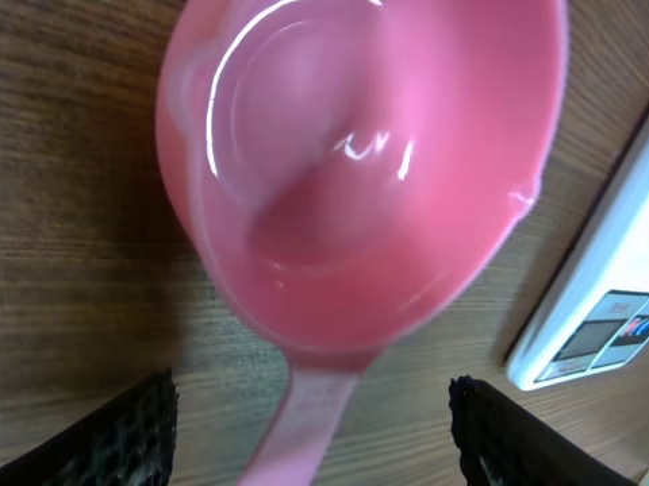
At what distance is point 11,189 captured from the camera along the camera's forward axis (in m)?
0.070

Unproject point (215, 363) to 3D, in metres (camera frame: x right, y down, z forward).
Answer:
(-0.028, 0.031, 0.111)

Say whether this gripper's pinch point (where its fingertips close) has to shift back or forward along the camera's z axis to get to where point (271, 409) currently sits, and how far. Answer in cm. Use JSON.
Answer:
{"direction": "forward", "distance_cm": 3.7}

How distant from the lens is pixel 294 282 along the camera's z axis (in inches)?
3.60

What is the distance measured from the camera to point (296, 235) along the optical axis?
0.095 m

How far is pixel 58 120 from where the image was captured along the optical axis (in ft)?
0.229

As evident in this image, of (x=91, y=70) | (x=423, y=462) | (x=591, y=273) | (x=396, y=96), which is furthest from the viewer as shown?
(x=423, y=462)

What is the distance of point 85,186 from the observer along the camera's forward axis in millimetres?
76

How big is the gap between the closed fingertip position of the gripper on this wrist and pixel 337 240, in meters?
0.035

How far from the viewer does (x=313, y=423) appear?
3.33 inches

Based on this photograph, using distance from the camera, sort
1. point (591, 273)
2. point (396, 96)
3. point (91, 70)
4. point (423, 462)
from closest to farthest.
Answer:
point (91, 70), point (396, 96), point (591, 273), point (423, 462)

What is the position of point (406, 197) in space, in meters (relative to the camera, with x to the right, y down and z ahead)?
(0.019, -0.010, 0.100)

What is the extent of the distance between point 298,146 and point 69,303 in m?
0.054

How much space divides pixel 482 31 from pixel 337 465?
0.153 m

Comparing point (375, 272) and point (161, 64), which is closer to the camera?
point (161, 64)

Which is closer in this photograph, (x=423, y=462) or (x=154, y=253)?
(x=154, y=253)

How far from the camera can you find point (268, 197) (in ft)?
0.295

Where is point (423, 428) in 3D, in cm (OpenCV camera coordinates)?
(4.5, 8.4, 19.6)

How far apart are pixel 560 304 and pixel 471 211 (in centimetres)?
12.2

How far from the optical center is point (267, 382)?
0.125m

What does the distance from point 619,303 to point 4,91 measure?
0.769ft

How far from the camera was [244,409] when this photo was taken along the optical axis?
4.91 inches

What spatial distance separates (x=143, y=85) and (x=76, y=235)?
0.029 meters

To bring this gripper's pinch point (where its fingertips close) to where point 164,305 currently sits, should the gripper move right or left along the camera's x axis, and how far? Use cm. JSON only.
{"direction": "left", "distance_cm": 3.4}

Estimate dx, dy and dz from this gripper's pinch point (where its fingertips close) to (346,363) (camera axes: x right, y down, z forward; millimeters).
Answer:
(5, -11, -13)
